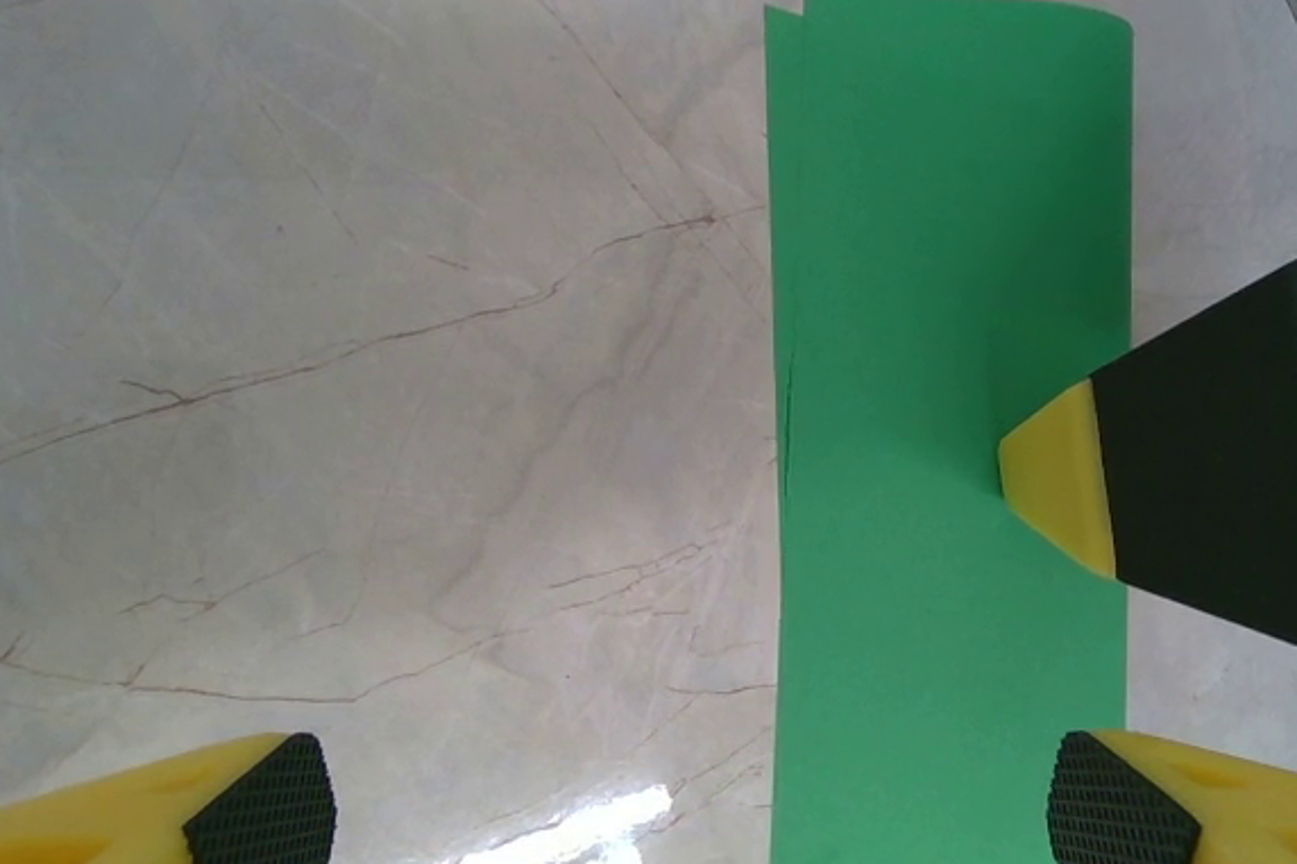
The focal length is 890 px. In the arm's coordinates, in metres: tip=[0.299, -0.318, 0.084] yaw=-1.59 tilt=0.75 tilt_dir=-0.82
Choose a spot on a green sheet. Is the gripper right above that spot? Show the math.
Green sheet: pixel (953, 130)
Going straight down, the gripper lands at: (466, 669)
Offset right in the picture: about 0.114 m
Offset up in the picture: about 0.113 m
Picture right, in the arm's axes = (cos(yaw), sin(yaw)) = (cos(-1.59), sin(-1.59)) = (-0.019, -1.000)
Picture up, in the arm's axes = (-sin(yaw), cos(yaw)) = (1.000, -0.019)
Move = offset right * picture right + offset up * picture up = 0.114 * (-0.019, -1.000) + 0.113 * (1.000, -0.019) = (0.111, -0.116) m
Goal = tip + move = (0.299, -0.318) + (0.111, -0.116) = (0.410, -0.434) m
Length of the move = sqrt(0.111^2 + (-0.116)^2) = 0.161 m
Lined up (within 0.02 m)? 0.161 >= 0.02, so no
